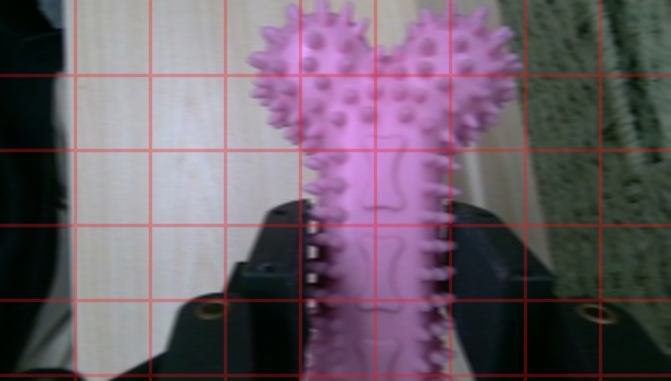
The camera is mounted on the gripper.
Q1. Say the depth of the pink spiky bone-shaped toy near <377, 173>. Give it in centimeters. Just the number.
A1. 7.7

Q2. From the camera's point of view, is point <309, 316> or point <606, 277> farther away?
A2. point <606, 277>

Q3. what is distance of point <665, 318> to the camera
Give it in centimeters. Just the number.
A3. 13.4

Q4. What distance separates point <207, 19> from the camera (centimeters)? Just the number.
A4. 24.9

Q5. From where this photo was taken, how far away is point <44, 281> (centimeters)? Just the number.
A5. 29.6

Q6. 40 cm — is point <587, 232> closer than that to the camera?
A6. yes

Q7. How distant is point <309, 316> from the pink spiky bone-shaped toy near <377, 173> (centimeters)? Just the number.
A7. 2.9

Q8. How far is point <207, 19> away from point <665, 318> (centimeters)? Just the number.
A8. 24.6

